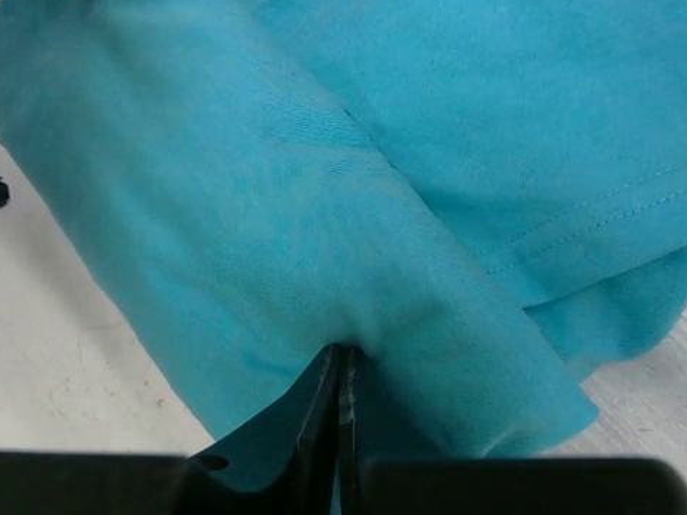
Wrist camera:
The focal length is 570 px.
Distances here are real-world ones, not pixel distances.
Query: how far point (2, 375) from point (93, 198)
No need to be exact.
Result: 0.13 m
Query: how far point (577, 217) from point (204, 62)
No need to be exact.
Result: 0.10 m
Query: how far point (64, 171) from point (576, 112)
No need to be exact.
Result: 0.15 m
